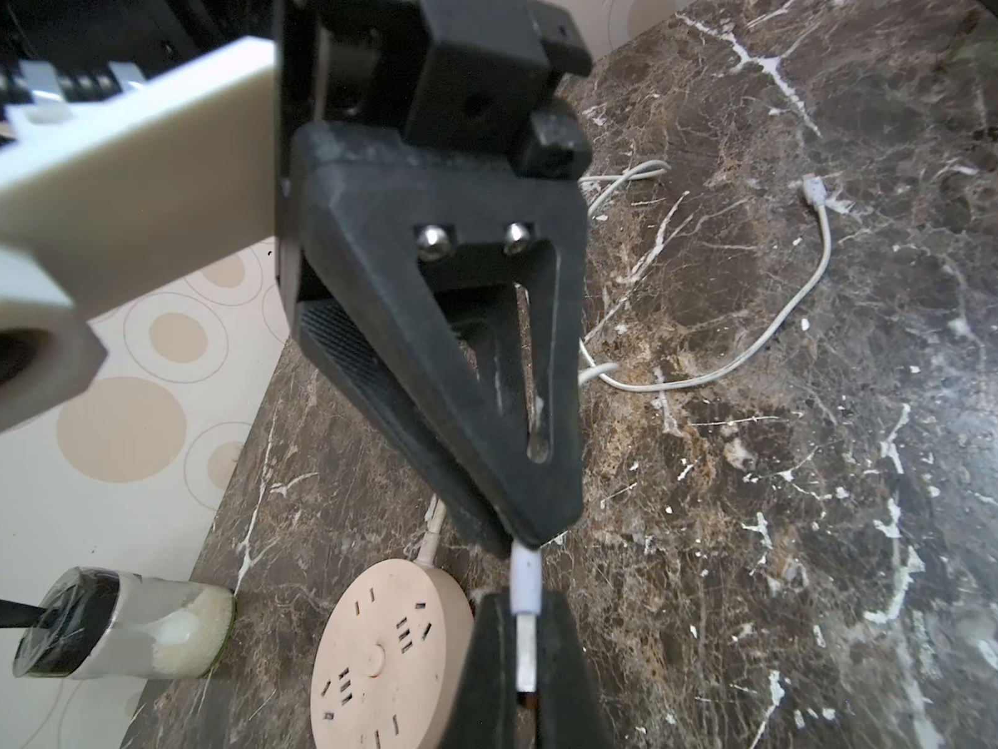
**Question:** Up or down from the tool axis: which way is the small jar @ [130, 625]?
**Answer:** Down.

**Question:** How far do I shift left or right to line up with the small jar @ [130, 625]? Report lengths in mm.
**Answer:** 284 millimeters to the left.

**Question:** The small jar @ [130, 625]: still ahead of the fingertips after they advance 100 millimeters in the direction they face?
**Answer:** Yes.

